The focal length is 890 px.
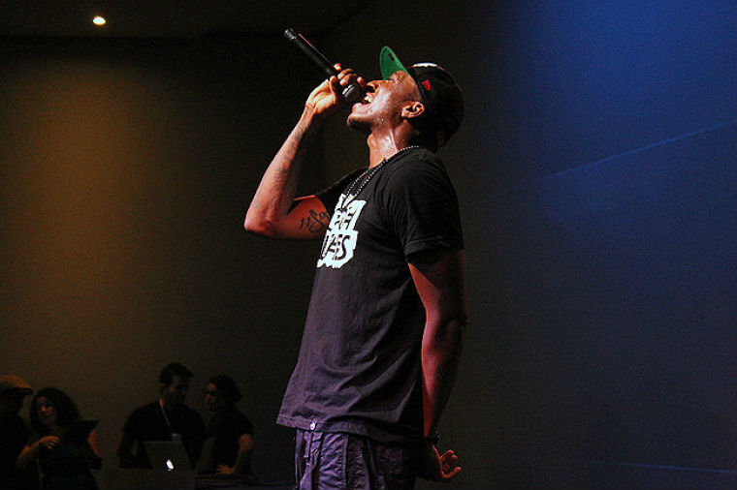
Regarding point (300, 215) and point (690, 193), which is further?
point (690, 193)

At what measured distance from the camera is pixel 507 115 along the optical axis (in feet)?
14.4

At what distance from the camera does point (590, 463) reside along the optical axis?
12.3 ft

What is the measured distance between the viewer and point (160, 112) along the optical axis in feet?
20.1

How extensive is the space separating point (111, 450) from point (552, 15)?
3.82m

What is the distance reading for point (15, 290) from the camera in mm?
5711

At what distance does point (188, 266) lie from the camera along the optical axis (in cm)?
603

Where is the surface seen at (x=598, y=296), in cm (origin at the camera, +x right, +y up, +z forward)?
(97, -22, 374)

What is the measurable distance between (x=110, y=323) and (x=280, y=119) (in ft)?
6.07

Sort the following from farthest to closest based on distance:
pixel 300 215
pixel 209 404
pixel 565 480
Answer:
pixel 209 404, pixel 565 480, pixel 300 215

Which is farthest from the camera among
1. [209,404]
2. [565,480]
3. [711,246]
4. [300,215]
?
[209,404]

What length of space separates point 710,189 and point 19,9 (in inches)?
170

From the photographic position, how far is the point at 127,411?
5.79 m

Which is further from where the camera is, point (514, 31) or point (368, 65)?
point (368, 65)

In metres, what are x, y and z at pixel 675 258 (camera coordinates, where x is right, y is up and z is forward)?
(1.17, -0.05, 3.37)

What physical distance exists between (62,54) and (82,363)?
211 centimetres

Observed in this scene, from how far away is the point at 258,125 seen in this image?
6289mm

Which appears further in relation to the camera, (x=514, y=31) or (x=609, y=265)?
(x=514, y=31)

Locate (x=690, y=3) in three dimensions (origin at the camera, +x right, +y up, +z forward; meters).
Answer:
(1.22, 0.91, 3.35)

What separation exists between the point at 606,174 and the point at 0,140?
13.2 feet

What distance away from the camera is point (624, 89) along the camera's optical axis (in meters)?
3.66

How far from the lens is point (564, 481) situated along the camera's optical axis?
12.8 feet

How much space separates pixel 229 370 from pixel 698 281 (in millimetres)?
3558
